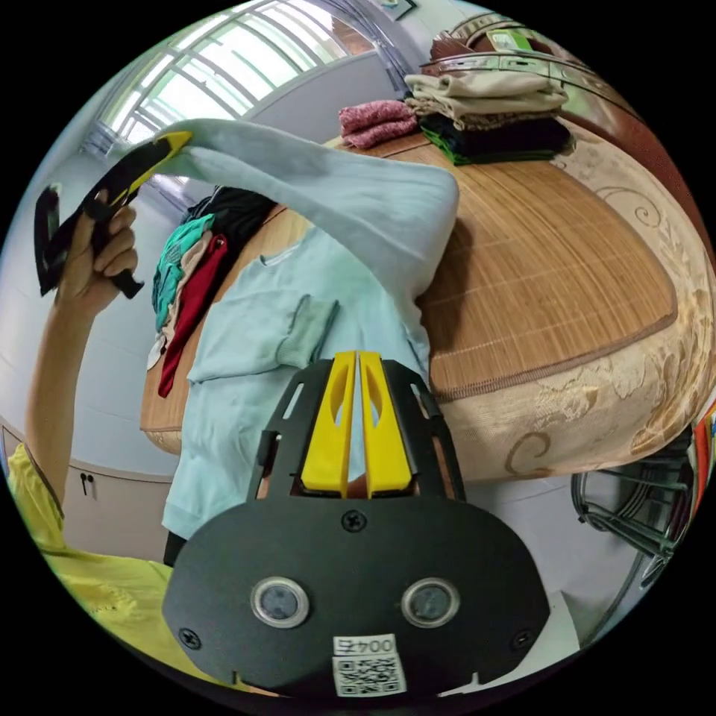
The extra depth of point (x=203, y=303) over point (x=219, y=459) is 331 millimeters.
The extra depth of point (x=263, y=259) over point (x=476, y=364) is 349 millimeters.
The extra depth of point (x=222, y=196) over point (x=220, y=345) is 161 millimeters.
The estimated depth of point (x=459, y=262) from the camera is 273 millimeters.
